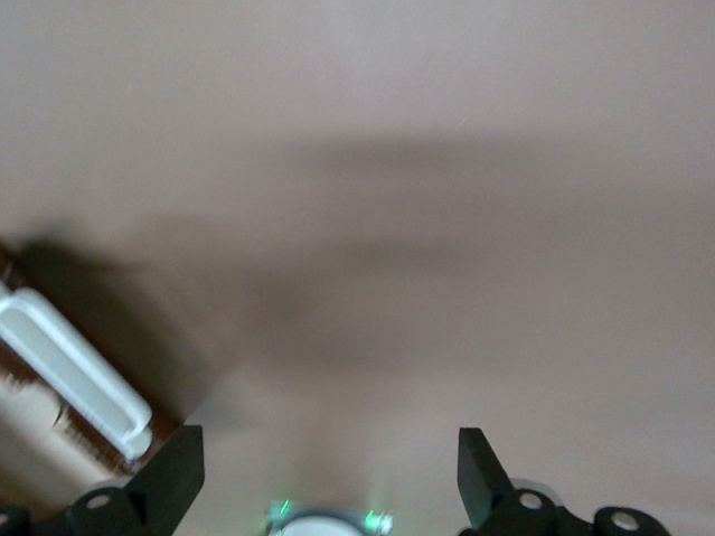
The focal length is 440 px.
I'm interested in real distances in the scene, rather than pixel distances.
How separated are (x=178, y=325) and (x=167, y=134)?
0.242 m

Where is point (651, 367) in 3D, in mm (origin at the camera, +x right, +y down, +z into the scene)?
(365, 124, 531)

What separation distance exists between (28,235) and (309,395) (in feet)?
1.317

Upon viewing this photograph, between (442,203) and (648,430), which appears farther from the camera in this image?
(648,430)

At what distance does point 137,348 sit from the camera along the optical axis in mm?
587

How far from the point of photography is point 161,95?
0.438 m

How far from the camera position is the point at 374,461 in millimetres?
645

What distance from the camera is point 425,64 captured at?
0.406 m

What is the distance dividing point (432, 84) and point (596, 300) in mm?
307

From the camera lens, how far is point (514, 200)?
17.91 inches

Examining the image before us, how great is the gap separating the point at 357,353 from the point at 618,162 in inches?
14.21

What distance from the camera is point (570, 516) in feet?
0.323

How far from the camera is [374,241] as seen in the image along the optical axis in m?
0.488

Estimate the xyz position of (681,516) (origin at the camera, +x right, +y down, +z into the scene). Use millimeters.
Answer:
(486, 372, 641)

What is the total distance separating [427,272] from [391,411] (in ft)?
0.720

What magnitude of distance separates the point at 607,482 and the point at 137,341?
69.7 centimetres

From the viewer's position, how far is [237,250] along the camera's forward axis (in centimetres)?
50.8

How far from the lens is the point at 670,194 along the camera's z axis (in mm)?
439

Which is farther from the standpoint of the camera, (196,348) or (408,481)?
(408,481)

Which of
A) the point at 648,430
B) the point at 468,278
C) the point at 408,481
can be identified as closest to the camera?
the point at 468,278

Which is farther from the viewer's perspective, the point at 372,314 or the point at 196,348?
the point at 196,348

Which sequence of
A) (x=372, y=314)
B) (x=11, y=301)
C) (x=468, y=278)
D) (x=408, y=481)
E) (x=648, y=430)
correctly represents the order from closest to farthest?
(x=11, y=301)
(x=468, y=278)
(x=372, y=314)
(x=648, y=430)
(x=408, y=481)

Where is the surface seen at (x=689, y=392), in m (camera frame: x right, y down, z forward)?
(0.422, 0.158, 0.543)
